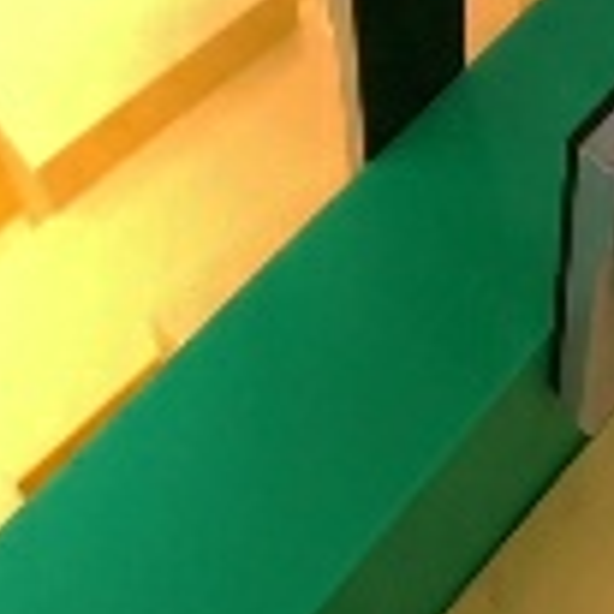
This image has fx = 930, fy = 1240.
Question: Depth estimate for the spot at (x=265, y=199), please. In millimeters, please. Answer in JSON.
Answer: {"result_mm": 206}

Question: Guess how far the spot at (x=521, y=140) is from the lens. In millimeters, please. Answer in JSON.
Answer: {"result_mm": 143}

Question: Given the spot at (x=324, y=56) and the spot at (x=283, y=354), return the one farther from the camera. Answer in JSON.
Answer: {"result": "spot at (x=324, y=56)"}

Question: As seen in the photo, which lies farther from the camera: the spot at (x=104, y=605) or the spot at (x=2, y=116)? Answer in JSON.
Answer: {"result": "spot at (x=2, y=116)"}

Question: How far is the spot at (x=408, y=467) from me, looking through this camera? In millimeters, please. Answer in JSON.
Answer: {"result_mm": 118}

